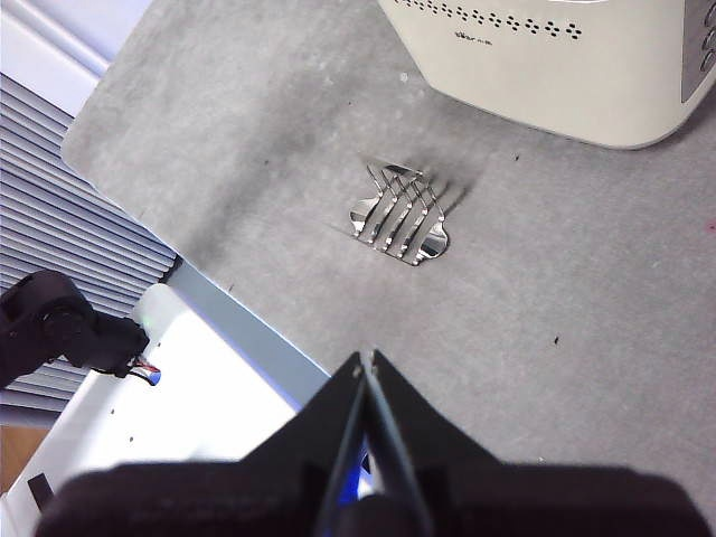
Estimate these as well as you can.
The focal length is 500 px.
| side offset the toaster near x=612, y=73 | 0.151 metres right |
| end effector to the toaster near x=612, y=73 axial | 0.231 metres |
